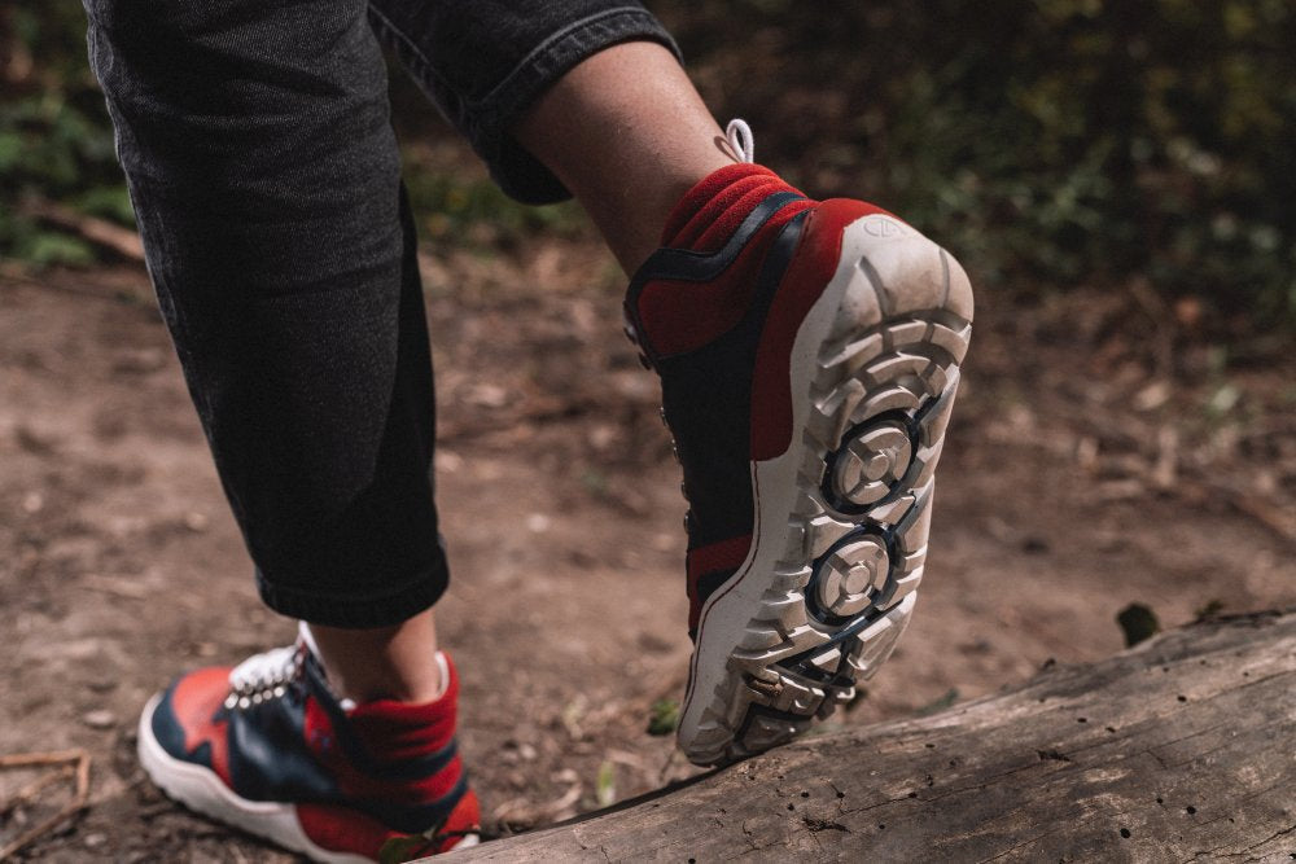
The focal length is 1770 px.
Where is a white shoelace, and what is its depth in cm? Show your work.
Position in the image: (267, 671)
Opposite edges: (226, 704), (312, 639)
Size in the image = √((312 − 226)² + (704 − 639)²) = 108 px
Real size ≈ 5.7 cm
Depth = focal length × real size ÷ size in the image = 1770 × 5.7 ÷ 108 = 93.4 cm
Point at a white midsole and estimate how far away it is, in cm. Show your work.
Position in the image: (783, 503)
Opposite edges: (697, 759), (880, 219)
Size in the image = √((880 − 697)² + (759 − 219)²) = 570 px
Real size ≈ 24.1 cm
Depth = focal length × real size ÷ size in the image = 1770 × 24.1 ÷ 570 = 74.8 cm
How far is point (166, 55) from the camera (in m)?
0.67
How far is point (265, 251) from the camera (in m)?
0.69
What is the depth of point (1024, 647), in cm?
120.4
